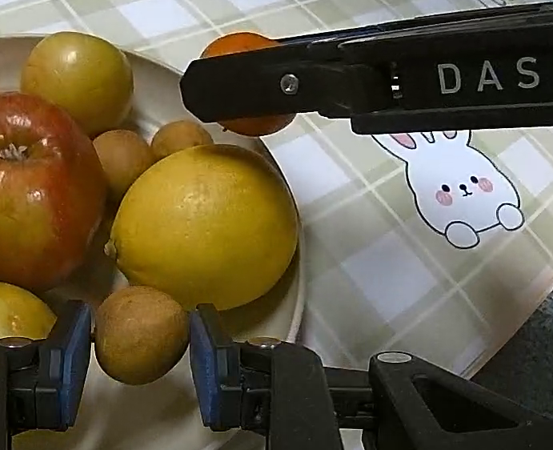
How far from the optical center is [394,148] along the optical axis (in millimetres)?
296

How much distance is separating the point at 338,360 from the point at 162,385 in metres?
0.068

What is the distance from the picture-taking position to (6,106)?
0.538 feet

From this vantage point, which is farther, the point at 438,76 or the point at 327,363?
the point at 327,363

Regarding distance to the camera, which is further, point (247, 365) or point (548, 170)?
point (548, 170)

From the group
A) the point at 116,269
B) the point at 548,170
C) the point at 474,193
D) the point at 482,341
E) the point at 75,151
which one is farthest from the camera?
the point at 548,170

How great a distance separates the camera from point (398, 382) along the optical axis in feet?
0.306

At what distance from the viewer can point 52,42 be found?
0.692ft

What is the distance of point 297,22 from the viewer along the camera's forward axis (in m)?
0.343

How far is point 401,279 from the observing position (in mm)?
250

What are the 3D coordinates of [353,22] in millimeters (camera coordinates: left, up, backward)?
(-52, 125, -360)

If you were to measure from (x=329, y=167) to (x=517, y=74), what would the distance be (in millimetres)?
176

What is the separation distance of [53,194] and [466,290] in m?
0.181

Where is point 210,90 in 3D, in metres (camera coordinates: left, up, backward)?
(0.018, 0.038, -0.163)

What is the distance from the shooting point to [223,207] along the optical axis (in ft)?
0.584

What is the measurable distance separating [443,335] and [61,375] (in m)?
0.181

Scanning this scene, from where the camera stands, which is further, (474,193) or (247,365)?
(474,193)

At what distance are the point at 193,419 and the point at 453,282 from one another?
13.3cm

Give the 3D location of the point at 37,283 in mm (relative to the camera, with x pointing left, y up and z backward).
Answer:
(70, -18, -166)

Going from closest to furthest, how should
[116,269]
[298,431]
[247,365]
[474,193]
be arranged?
[298,431], [247,365], [116,269], [474,193]

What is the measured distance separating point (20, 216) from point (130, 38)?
0.171 metres

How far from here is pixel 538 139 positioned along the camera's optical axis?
34.3cm

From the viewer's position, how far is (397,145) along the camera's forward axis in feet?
0.980
